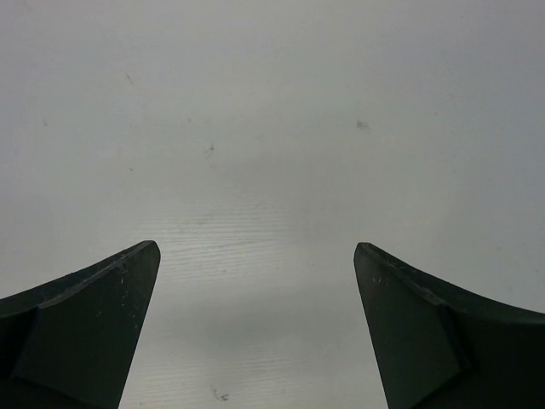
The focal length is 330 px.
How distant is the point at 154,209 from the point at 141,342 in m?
0.142

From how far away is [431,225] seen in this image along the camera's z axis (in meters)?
0.407

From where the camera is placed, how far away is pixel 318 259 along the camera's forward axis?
15.10 inches

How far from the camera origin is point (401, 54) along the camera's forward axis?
0.452 metres

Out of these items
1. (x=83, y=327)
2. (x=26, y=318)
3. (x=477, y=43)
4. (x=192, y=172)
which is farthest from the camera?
(x=477, y=43)

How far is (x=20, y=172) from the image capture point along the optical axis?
365mm

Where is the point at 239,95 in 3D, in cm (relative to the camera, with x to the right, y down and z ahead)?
(-3.7, -14.2, 41.3)

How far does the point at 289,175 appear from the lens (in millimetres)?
400

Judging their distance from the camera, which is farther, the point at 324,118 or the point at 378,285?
the point at 324,118

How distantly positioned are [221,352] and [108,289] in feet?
0.915

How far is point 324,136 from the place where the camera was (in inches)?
16.33

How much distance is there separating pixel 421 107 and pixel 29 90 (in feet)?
1.592

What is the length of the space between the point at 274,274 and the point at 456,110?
328mm

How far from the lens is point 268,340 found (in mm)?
360

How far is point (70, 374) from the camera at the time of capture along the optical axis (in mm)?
85

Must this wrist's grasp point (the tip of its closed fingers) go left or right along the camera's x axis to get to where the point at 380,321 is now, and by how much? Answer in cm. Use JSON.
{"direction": "right", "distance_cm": 4.5}

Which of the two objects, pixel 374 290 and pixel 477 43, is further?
pixel 477 43

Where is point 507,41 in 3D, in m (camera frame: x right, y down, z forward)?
(0.345, -0.244, 0.476)

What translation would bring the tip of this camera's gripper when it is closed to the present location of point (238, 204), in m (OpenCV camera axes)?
(-0.030, -0.024, 0.236)

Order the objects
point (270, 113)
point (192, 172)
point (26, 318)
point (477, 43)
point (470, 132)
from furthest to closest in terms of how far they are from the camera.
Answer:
point (477, 43)
point (470, 132)
point (270, 113)
point (192, 172)
point (26, 318)

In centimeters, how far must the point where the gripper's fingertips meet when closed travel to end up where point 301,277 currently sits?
23.9

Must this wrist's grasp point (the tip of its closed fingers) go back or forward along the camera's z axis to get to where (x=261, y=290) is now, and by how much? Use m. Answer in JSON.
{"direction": "forward", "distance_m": 0.220}

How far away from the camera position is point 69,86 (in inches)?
15.38

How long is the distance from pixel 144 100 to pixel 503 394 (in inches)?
16.63

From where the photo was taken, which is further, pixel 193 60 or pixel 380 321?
pixel 193 60

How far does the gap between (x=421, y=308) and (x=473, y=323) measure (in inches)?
0.82

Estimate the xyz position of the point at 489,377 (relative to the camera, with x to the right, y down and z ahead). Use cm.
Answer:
(4.2, 3.2, 6.2)
